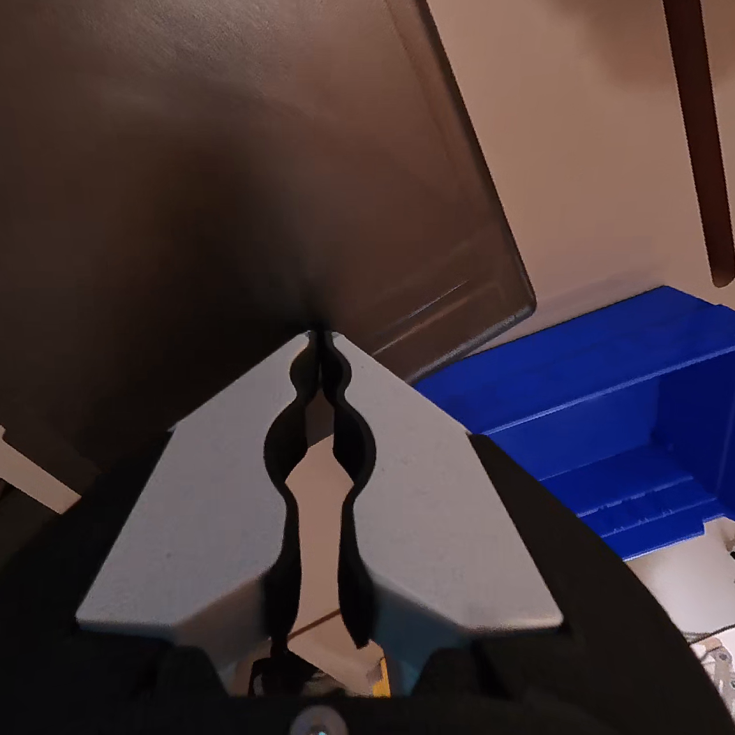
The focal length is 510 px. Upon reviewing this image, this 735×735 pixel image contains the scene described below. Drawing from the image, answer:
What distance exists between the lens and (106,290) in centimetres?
13.2

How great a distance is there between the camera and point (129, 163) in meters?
0.12

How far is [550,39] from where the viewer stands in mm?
330

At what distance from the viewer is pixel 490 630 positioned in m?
0.06

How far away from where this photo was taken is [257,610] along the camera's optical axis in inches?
2.70

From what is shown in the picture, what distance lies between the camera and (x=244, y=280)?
140 mm

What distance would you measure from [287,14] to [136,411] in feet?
0.37

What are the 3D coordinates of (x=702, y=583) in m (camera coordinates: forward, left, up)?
(0.772, -0.466, -0.309)

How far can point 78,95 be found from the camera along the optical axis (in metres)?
0.11

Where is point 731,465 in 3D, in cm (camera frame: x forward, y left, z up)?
(46.7, -30.3, -8.5)

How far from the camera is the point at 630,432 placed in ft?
1.78

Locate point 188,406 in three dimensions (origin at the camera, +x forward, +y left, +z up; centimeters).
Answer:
(15.7, 5.8, -1.3)

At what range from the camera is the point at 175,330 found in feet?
0.47
